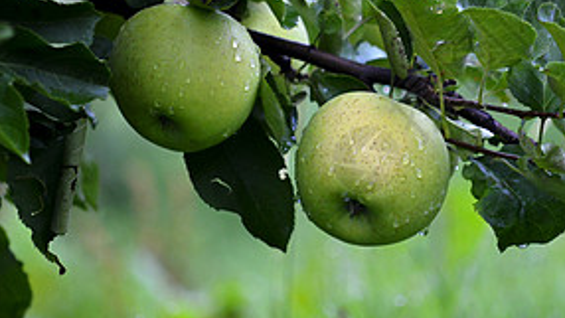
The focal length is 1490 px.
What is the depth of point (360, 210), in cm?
67.9
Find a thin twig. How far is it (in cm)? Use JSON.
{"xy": [435, 97], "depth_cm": 70.0}
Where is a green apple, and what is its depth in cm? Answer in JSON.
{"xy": [372, 168], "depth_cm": 66.1}
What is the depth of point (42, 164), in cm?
69.3
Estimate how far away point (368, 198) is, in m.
0.664
